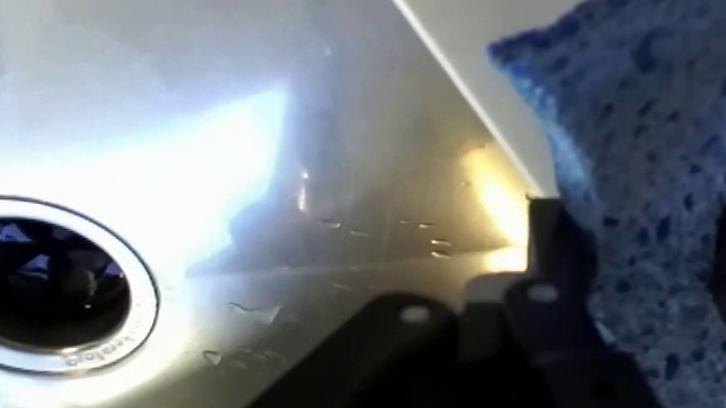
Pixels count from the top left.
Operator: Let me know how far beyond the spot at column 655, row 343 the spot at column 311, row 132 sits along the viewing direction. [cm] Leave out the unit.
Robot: 21.2
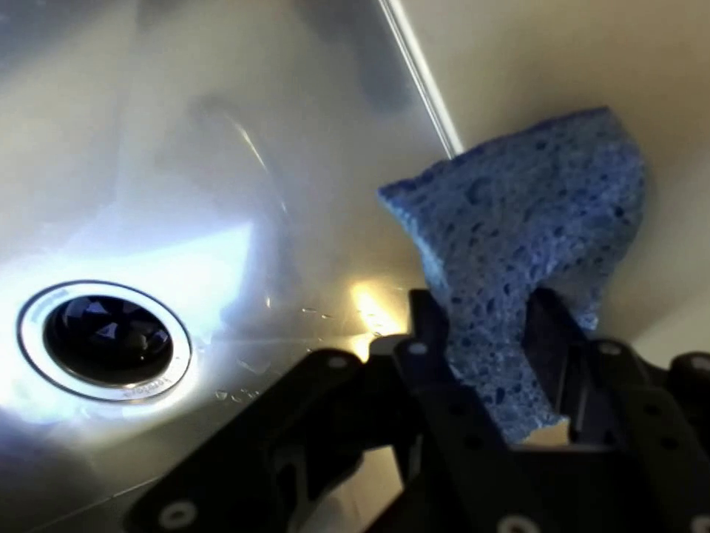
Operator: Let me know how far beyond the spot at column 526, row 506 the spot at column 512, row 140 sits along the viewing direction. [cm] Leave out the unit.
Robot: 8.1
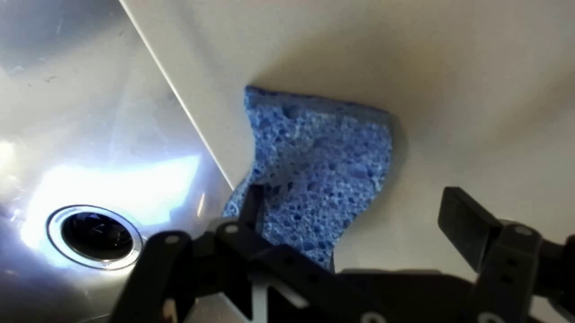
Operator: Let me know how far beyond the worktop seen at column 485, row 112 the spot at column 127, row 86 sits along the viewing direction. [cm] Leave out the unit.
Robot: 15.9
